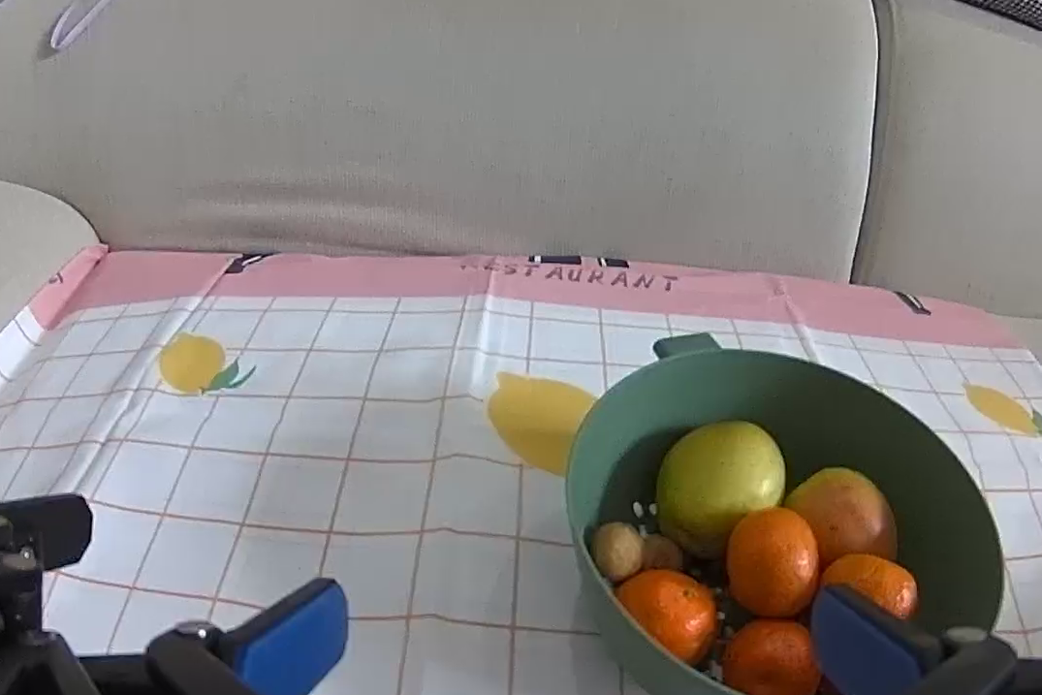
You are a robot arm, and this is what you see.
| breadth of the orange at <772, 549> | 4.0 centimeters. |
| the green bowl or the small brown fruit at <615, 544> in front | The small brown fruit. |
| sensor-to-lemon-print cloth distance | 40.9 centimeters. |
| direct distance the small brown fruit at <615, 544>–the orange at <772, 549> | 6.8 centimeters. |
